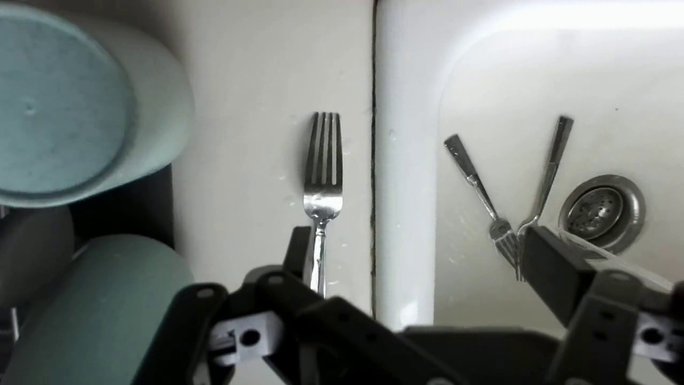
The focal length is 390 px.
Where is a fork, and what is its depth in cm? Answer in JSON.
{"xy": [324, 161], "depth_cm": 26.8}
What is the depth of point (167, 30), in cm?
25.3
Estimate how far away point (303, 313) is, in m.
0.09
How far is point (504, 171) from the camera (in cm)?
47.3
